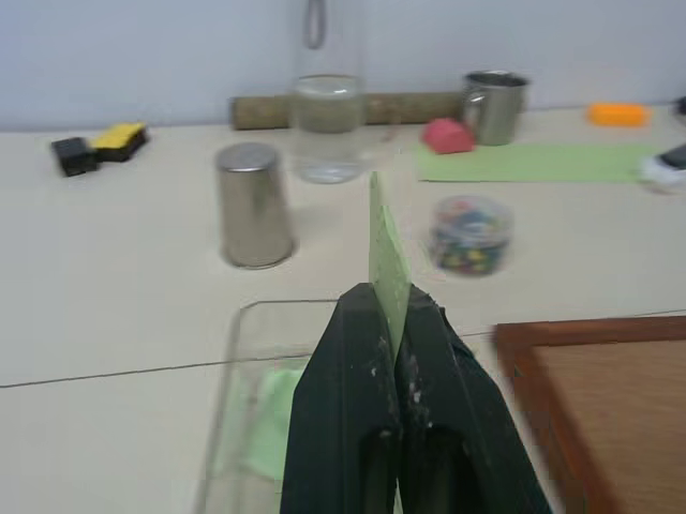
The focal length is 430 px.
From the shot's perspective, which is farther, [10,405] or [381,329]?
[10,405]

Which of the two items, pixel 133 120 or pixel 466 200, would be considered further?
pixel 133 120

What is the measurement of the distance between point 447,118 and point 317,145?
0.243 metres

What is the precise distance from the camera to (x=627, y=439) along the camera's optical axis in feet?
0.685

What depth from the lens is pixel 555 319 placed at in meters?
0.286

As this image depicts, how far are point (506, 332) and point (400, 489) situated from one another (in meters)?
0.225

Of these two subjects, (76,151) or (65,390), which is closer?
(65,390)

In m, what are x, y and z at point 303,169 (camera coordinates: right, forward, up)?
(-0.042, 0.445, 0.094)

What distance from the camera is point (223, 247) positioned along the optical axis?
354 millimetres

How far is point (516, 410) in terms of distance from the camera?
0.228 metres

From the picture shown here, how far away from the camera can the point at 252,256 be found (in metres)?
0.322

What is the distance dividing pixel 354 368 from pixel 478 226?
27.9 cm

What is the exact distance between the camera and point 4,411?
23.3 centimetres

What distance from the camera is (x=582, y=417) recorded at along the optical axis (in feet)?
0.720

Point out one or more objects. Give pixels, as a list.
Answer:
- table (106, 288)
- green note (388, 251)
- clear box (234, 363)

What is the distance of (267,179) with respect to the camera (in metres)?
0.294

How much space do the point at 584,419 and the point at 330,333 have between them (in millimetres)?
207

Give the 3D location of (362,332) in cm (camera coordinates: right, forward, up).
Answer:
(0.3, 7.0, -1.2)
